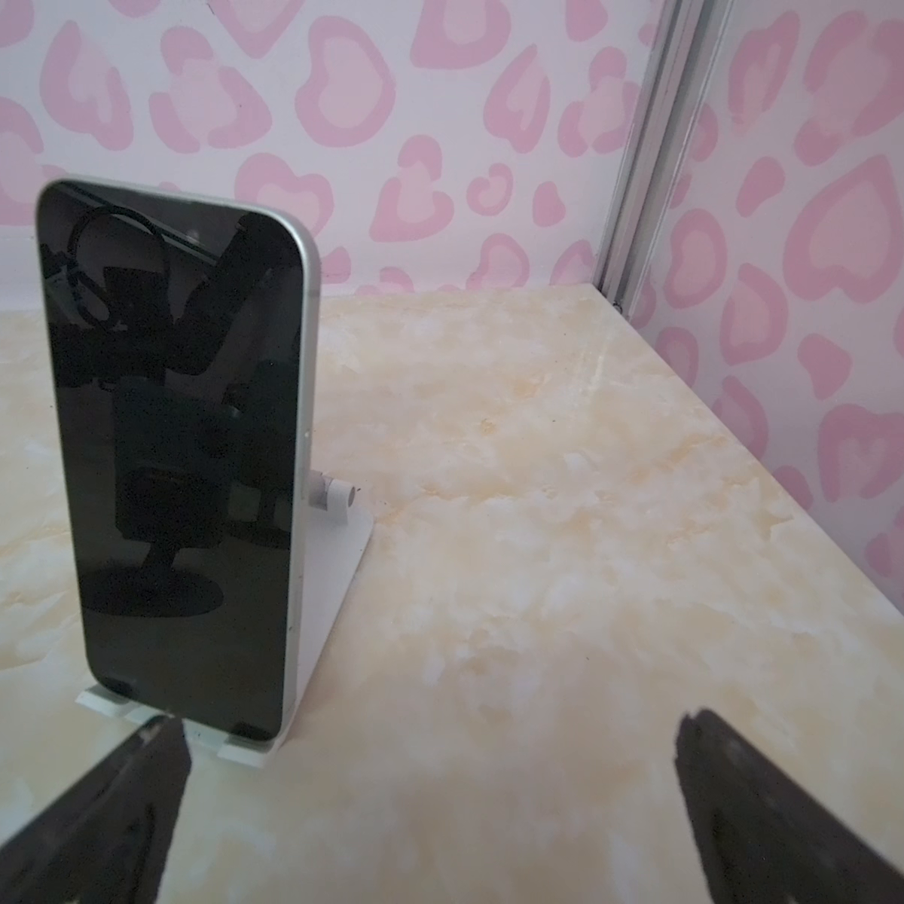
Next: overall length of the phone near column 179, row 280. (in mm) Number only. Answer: 145
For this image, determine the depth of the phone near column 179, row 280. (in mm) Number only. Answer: 116
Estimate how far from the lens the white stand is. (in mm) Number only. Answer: 235
